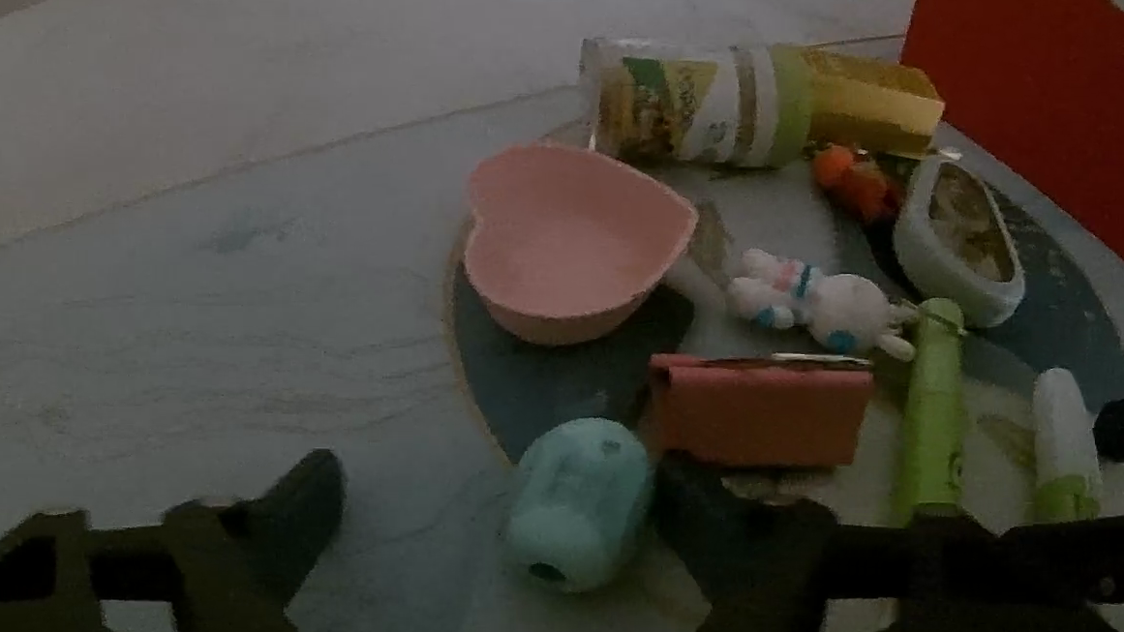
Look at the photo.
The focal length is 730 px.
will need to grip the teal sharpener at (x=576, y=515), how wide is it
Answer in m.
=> About 0.026 m, judging by the image.
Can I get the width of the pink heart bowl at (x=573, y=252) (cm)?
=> 5.8 cm
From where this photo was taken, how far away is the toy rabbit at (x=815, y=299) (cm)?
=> Looks like 18.4 cm.
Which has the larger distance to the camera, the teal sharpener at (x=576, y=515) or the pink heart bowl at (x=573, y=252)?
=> The more distant is the pink heart bowl.
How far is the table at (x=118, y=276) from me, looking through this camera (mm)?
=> Around 207 mm.
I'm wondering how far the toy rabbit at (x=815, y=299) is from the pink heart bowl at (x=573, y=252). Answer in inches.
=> About 2.7 in.
